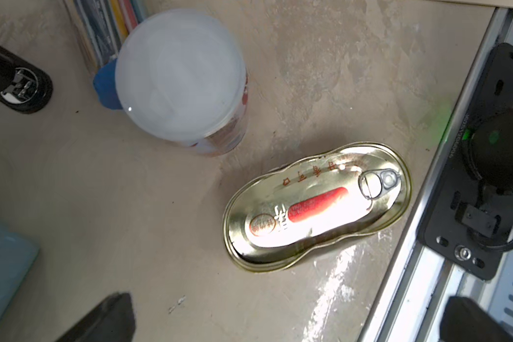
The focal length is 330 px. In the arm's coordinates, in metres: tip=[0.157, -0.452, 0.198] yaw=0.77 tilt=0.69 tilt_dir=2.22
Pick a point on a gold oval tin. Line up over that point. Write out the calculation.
Gold oval tin: at (340, 194)
Spot straight below the gripper: (274, 247)
Error right in the picture ≈ 0.049 m
Error up in the picture ≈ 0.035 m
Picture right, in the arm's axes = (cos(yaw), sin(yaw)) = (cos(0.77), sin(0.77)) = (0.718, 0.696)
Picture up, in the arm's axes = (-sin(yaw), cos(yaw)) = (-0.696, 0.718)
Move = error right × picture right + error up × picture up = 0.049 × (0.718, 0.696) + 0.035 × (-0.696, 0.718) = (0.011, 0.059) m
New position = tip + move = (0.157, -0.452) + (0.011, 0.059) = (0.168, -0.393) m
Distance to move = √(0.011² + 0.059²) = 0.060 m
Already lined up (within 0.02 m)? 0.060 ≥ 0.02, so no
